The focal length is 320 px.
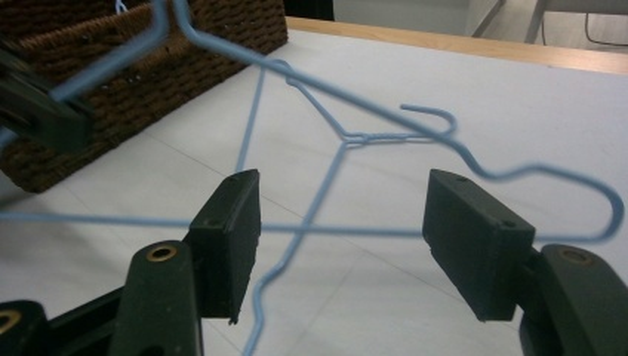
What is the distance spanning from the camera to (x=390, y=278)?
0.637ft

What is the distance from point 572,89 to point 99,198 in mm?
450

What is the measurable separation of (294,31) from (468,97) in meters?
0.31

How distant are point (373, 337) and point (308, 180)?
131mm

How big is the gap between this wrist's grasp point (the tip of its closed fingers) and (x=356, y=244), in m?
0.11

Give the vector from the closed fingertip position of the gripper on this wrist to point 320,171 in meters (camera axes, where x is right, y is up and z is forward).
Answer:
(-0.003, 0.012, 0.159)

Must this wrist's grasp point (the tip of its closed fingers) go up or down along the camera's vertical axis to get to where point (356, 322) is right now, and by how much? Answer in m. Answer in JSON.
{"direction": "down", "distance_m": 0.074}

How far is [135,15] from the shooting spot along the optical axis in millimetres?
306

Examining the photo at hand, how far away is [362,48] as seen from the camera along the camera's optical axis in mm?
433

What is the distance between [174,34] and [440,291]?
1.172 feet

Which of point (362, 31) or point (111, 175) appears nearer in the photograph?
point (111, 175)

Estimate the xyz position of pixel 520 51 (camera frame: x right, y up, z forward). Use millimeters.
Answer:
(267, 163, 412)

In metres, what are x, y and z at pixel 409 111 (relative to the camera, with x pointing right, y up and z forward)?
(0.094, 0.064, 0.316)

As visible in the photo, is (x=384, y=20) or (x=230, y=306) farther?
(x=384, y=20)

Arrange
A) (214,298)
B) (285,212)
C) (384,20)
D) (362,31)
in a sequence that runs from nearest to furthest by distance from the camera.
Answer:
(214,298), (285,212), (362,31), (384,20)

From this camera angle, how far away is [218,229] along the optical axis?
0.07 meters

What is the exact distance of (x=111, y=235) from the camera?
252 mm

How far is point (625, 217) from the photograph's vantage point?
0.655 ft

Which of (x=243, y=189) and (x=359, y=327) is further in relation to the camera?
(x=359, y=327)

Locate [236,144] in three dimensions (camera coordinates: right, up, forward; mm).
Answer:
(-76, 32, 316)

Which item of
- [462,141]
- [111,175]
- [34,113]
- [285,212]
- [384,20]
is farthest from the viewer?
[384,20]

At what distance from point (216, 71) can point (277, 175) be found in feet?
0.68

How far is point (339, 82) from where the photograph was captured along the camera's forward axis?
1.232 ft

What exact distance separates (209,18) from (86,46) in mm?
136

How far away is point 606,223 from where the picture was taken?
0.20 meters

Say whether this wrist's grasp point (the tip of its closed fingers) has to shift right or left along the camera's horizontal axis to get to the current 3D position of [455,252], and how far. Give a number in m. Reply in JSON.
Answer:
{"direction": "right", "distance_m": 0.029}

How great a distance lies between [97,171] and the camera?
31.5 centimetres
